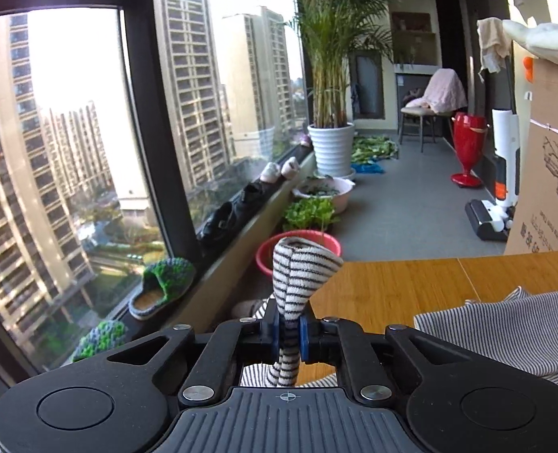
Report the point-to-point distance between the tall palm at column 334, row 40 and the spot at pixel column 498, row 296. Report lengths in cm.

approx 190.2cm

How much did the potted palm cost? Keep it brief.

Can't tell from the photo.

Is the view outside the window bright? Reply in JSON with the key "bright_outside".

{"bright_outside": true}

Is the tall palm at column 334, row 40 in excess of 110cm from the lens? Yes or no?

yes

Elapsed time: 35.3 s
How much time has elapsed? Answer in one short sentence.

The elapsed time is 35.3 s.

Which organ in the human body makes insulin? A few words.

The pancreas

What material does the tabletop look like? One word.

Wood

